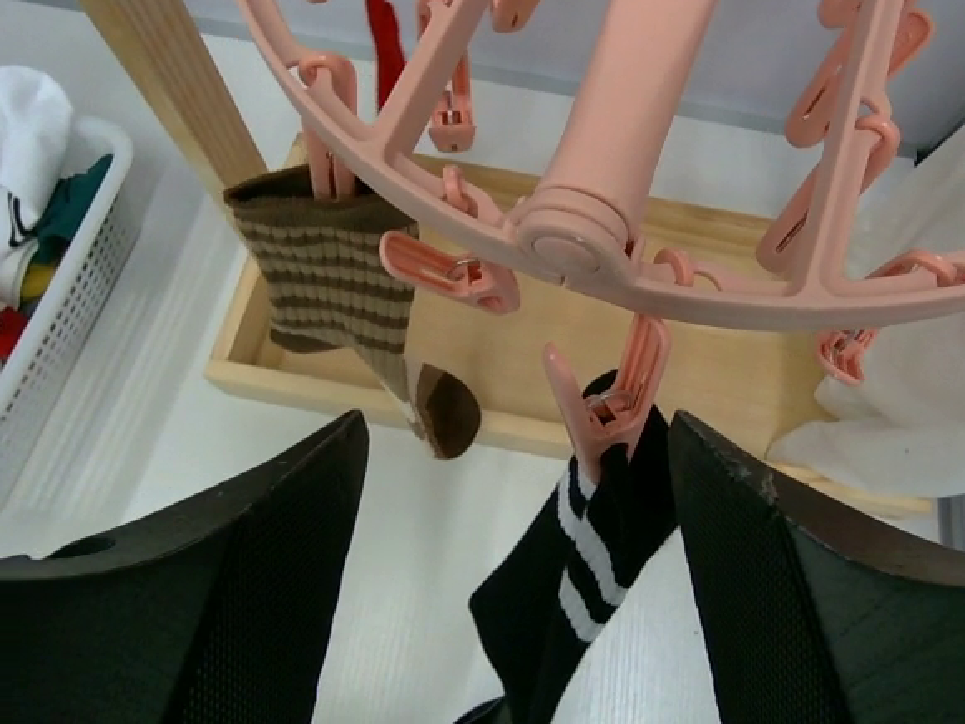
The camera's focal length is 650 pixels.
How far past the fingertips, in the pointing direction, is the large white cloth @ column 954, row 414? The large white cloth @ column 954, row 414 is 13.6 cm ahead.
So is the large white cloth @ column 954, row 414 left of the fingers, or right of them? Easy: right.
